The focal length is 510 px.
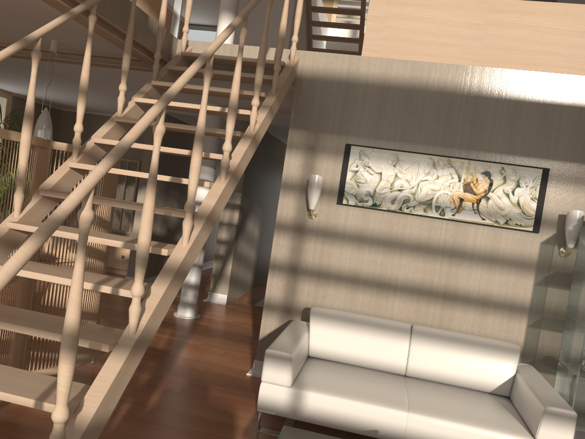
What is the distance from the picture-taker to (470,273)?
3901 mm

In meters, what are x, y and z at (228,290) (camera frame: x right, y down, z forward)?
(-0.84, 0.93, 6.66)

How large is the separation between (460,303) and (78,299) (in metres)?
3.07

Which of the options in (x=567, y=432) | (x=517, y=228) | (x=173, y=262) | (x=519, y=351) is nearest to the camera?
(x=173, y=262)

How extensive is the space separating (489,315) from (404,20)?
2.46 m

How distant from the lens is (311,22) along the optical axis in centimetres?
887

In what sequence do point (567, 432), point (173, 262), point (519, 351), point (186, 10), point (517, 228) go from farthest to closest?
1. point (186, 10)
2. point (517, 228)
3. point (519, 351)
4. point (567, 432)
5. point (173, 262)

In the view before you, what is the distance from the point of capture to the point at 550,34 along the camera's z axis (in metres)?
3.95

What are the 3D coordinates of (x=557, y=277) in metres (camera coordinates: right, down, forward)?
(1.98, 0.43, 3.79)

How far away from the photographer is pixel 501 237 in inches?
152

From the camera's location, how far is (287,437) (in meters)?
2.57

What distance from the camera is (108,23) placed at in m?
3.35

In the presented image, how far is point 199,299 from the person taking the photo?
667 cm

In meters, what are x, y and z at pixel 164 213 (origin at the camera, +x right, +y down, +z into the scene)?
(-0.65, -0.03, 2.57)

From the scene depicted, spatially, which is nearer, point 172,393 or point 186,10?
point 172,393

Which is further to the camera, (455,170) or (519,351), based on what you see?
(455,170)

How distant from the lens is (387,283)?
13.2 feet

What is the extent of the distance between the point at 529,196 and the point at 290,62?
2.11 meters

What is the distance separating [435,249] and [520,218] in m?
0.67

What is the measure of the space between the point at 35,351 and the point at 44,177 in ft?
3.71

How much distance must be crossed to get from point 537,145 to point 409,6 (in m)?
1.51

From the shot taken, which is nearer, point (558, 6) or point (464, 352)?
point (464, 352)

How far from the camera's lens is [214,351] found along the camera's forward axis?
4682 millimetres
